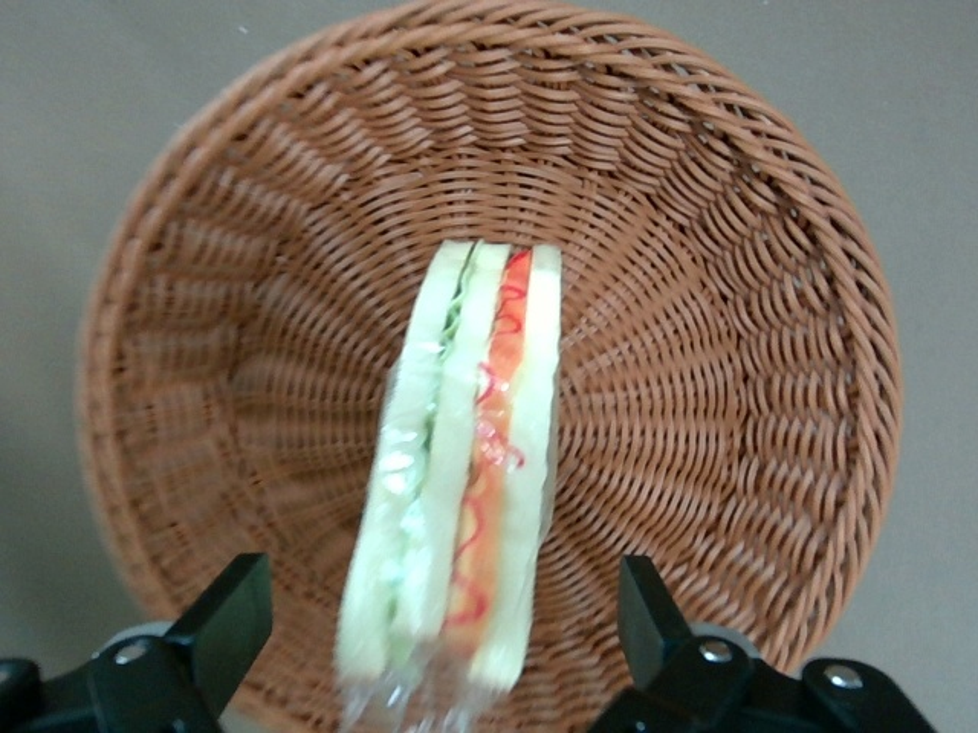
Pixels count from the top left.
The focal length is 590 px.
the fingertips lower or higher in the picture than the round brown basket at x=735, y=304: lower
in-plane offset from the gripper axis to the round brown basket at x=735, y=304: 4.4 inches to the right, then 2.6 inches up
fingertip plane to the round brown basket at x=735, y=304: 3.5 inches
